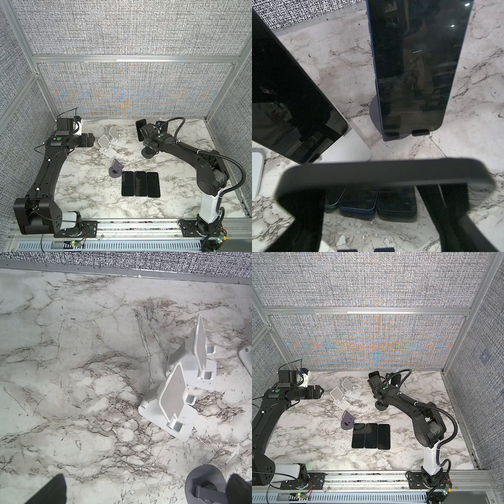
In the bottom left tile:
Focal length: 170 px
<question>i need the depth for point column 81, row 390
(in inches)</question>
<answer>Approximately 13 inches</answer>
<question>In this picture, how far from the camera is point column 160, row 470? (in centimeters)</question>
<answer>Approximately 30 centimeters</answer>
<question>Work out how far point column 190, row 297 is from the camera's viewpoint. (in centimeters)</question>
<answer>Approximately 42 centimeters</answer>
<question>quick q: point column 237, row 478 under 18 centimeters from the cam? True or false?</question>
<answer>True</answer>
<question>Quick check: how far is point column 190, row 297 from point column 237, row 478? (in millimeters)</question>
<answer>Approximately 428 millimeters</answer>
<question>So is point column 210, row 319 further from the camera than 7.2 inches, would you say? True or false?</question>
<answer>True</answer>
